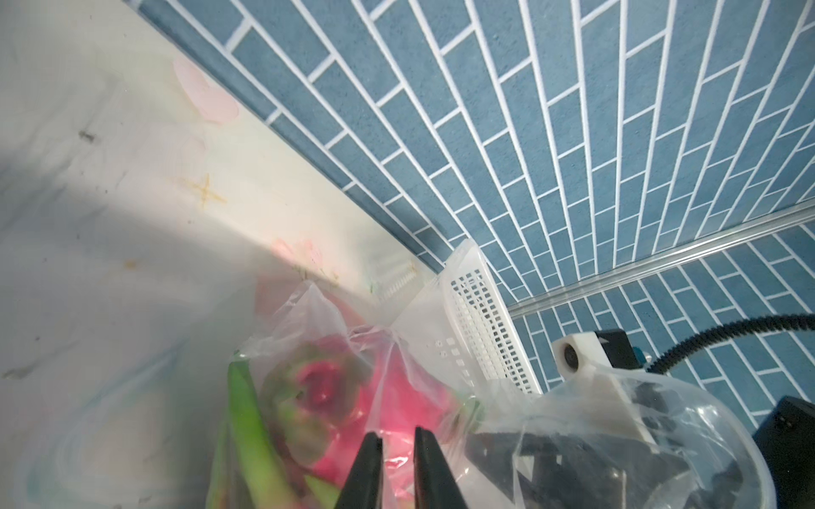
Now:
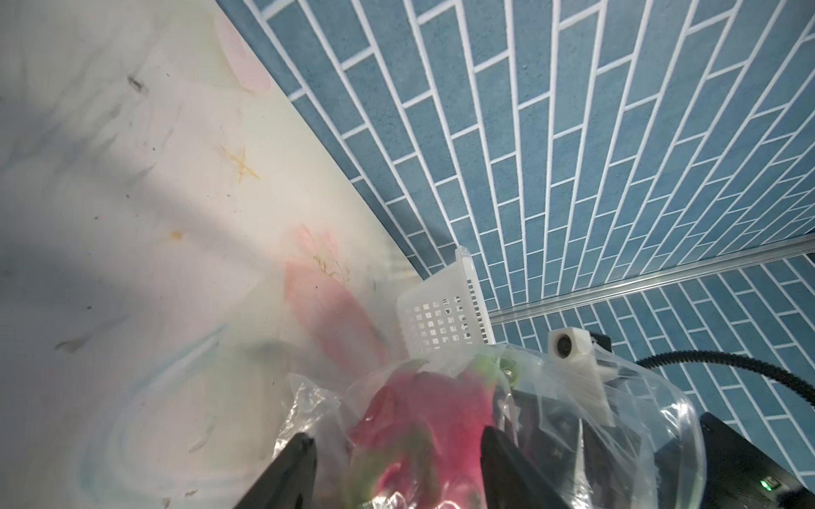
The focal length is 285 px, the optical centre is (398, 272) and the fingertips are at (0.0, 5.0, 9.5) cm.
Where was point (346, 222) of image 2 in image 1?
[334, 230]
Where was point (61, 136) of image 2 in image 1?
[9, 195]
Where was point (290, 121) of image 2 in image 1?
[265, 142]
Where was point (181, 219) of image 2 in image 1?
[136, 250]
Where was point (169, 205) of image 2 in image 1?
[122, 240]
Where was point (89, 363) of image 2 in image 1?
[35, 388]
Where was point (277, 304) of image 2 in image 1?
[247, 317]
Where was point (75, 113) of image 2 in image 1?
[24, 173]
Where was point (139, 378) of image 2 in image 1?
[89, 397]
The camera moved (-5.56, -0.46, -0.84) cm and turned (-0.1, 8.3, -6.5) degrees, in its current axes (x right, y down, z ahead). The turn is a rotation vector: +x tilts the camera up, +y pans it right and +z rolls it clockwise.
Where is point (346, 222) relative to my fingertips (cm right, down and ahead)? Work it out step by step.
In image 1: (334, 230)
Lens distortion: small
Corrected for the turn = (334, 230) rotated by (0.1, -8.3, 6.5) degrees = (294, 218)
Shift in x = 294 - 346 = -52 px
Pixels from centre = 294 - 398 = -104 px
Depth = (focal length * move right - pixels from centre * move ahead) / shift = (285 * (-5.56) - (-104) * (-0.84)) / (-52) = (-1584.6 - 87.36) / (-52) = -1671.96 / (-52) = 32.2 cm
Right of the camera: about -5.9 cm
Down from the camera: about -5.2 cm
Offset = (right, down, depth) - fingertips = (-5.9, -5.2, 32.2) - (0.0, 5.0, 9.5) = (-5.9, -10.2, 22.7) cm
Is that point where the fingertips would close? no
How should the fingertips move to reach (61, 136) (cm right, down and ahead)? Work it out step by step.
In image 1: (9, 195)
Lens distortion: small
Corrected for the turn = (9, 195) rotated by (0.1, -8.3, 6.5) degrees = (-124, 117)
Shift in x = -124 - 61 = -185 px
Pixels from centre = -124 - 398 = -522 px
Depth = (focal length * move right - pixels from centre * move ahead) / shift = (285 * (-5.56) - (-522) * (-0.84)) / (-185) = (-1584.6 - 438.48) / (-185) = -2023.08 / (-185) = 10.9 cm
Right of the camera: about -12.9 cm
Down from the camera: about -4.9 cm
Offset = (right, down, depth) - fingertips = (-12.9, -4.9, 10.9) - (0.0, 5.0, 9.5) = (-12.9, -9.9, 1.4) cm
Is that point where the fingertips would close? no
